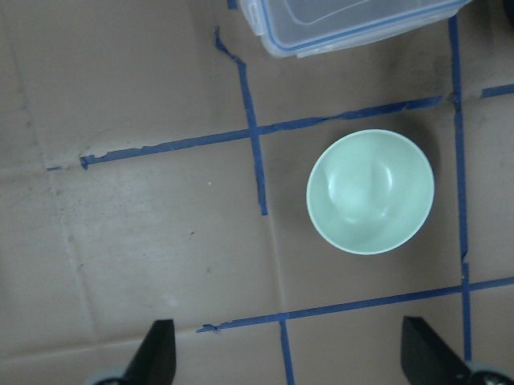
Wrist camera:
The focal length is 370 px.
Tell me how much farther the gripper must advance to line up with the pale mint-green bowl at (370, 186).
The pale mint-green bowl lies ahead of the gripper tips, along the gripper axis, by 29.0 cm.
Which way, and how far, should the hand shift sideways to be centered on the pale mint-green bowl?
Laterally, the pale mint-green bowl lies away from the gripper tips by 12.1 cm to the right.
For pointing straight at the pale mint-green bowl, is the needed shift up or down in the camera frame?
As shown by the wrist cam, the gripper reaches the pale mint-green bowl in aim by moving up.
